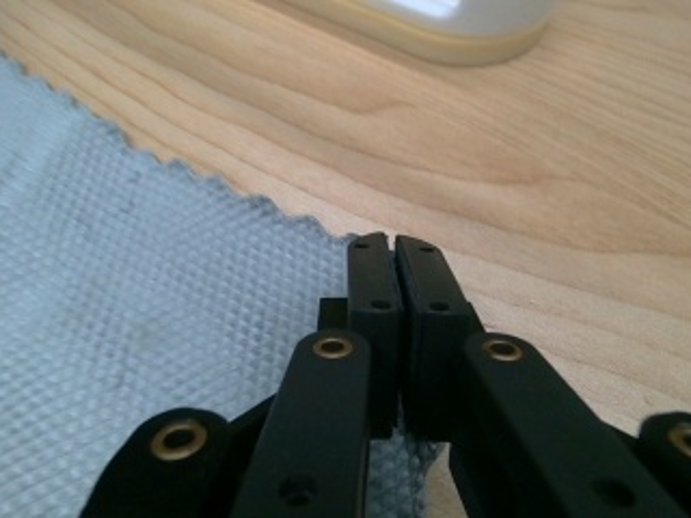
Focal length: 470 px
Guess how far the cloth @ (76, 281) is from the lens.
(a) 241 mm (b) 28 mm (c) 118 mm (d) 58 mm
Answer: (c)
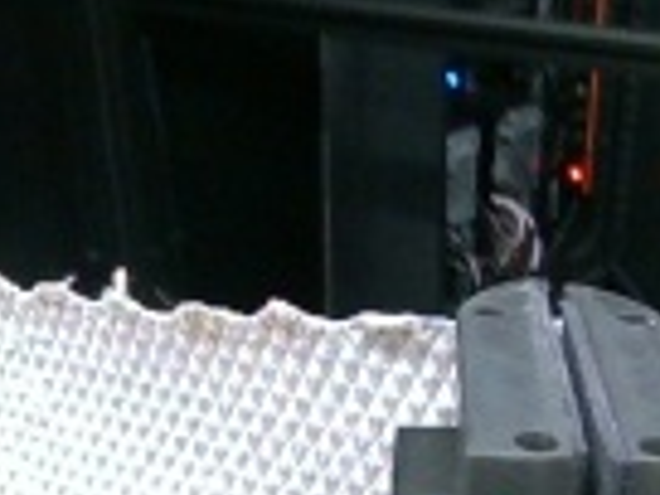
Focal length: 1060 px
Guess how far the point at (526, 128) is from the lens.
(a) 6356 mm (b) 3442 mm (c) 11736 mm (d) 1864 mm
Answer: (d)
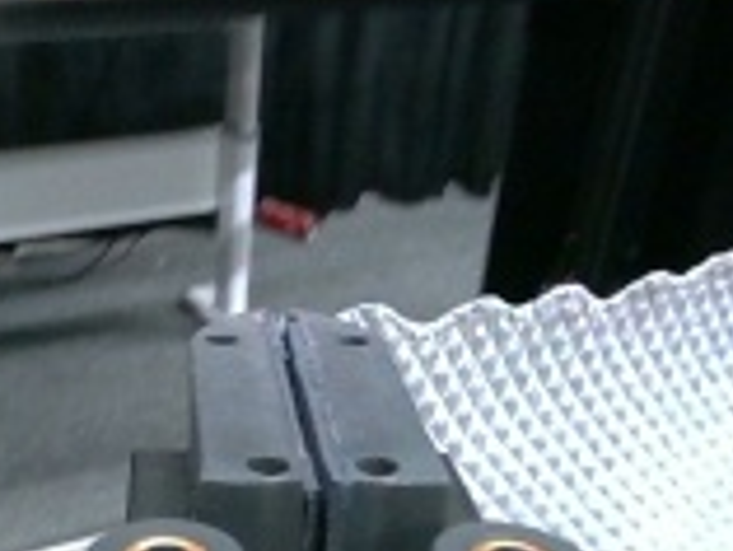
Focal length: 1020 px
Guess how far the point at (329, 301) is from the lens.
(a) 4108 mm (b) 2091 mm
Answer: (b)
